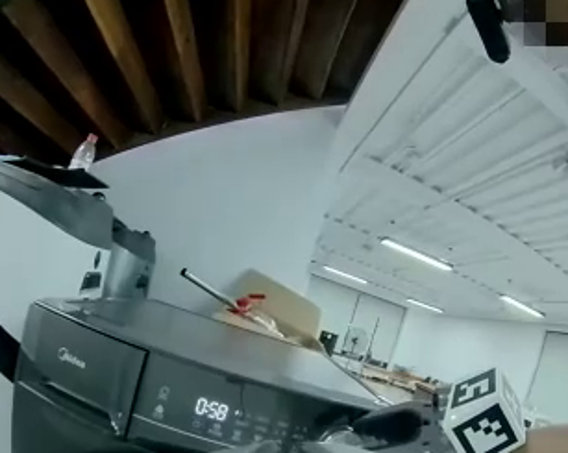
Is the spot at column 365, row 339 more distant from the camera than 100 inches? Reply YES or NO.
YES
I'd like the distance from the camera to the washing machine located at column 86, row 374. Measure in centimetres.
About 27.6 centimetres.
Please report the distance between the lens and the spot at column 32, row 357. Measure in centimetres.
Somewhere near 27.2 centimetres.
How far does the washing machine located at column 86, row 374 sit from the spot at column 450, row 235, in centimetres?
368.2 centimetres or so.
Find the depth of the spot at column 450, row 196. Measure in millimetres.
About 2625 millimetres from the camera.
